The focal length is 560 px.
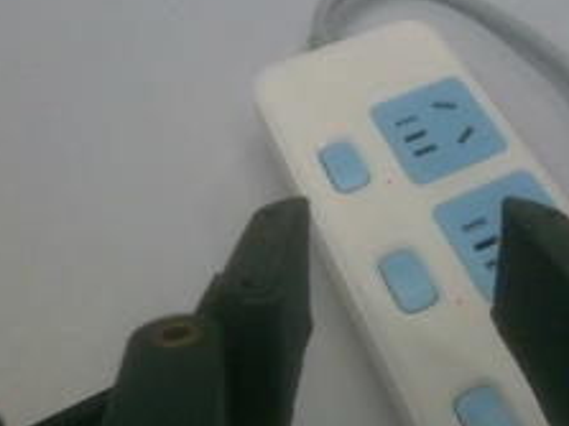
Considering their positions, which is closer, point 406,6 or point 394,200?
point 394,200

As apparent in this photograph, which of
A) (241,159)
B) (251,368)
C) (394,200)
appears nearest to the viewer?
(251,368)

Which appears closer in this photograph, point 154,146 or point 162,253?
point 162,253

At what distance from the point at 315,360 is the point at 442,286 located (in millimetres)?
49

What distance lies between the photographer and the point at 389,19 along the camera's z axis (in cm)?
24.0

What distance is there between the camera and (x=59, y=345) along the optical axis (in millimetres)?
186

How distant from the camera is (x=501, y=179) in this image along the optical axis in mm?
160

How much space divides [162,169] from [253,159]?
3.4 centimetres

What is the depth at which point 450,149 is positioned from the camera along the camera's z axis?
0.168 m

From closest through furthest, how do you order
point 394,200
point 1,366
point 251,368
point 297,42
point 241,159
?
point 251,368 → point 394,200 → point 1,366 → point 241,159 → point 297,42

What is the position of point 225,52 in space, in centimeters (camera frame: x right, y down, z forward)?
(-2.4, -6.9, 24.1)

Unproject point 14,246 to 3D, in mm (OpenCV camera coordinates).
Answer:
(-93, 11, 207)

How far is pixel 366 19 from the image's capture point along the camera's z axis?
0.241 metres

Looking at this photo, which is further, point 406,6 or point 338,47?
point 406,6

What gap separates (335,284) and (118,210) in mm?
87

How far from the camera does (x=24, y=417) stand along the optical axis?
17.7cm

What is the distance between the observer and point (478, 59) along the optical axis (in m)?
0.222

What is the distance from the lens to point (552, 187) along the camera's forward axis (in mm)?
157

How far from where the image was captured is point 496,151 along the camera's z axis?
16.5cm

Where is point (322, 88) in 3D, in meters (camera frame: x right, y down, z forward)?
(0.013, -0.042, 0.186)

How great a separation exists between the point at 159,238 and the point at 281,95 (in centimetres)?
6.5

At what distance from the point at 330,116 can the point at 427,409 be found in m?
0.095

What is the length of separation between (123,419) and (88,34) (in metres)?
0.231
